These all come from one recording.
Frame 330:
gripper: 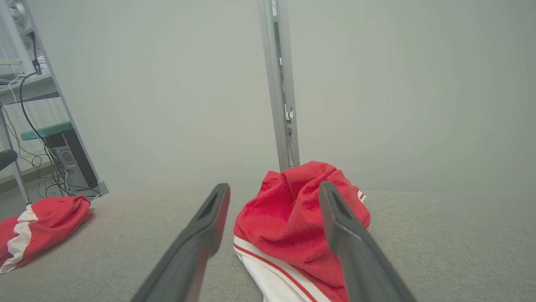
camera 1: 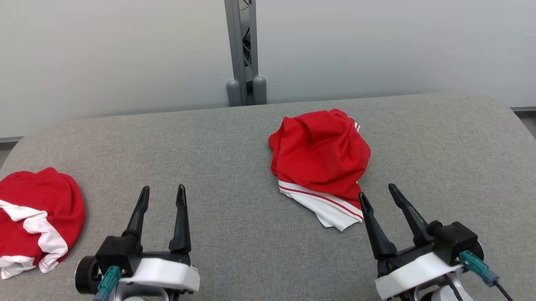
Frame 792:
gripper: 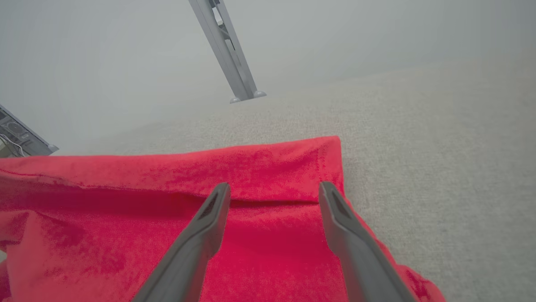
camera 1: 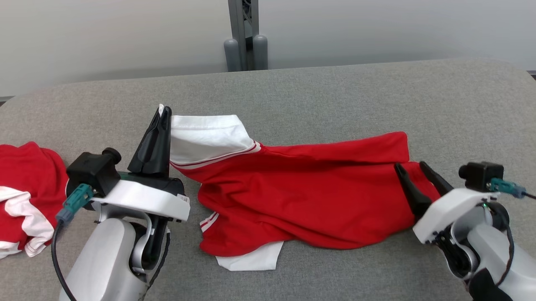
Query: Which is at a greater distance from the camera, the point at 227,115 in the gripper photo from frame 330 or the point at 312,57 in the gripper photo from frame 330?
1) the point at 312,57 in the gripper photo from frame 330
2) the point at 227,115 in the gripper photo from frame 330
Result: 2
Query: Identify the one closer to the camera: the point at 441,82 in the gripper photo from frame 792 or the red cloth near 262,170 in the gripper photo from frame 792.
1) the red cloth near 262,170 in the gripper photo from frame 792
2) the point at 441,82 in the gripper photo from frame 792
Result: 1
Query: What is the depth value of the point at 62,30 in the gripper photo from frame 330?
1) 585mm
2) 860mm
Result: 2
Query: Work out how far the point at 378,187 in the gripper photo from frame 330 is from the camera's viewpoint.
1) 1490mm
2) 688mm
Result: 2
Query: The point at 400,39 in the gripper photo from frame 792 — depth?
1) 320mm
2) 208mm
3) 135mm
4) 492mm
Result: 4
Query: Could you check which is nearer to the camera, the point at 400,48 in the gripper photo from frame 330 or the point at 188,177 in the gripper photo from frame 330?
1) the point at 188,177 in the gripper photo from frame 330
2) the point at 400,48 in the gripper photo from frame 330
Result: 2
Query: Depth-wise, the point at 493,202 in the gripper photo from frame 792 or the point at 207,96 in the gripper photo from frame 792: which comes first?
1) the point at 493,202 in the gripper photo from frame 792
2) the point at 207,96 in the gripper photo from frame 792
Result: 1
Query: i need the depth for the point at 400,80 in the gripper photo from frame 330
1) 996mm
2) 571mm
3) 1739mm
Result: 2
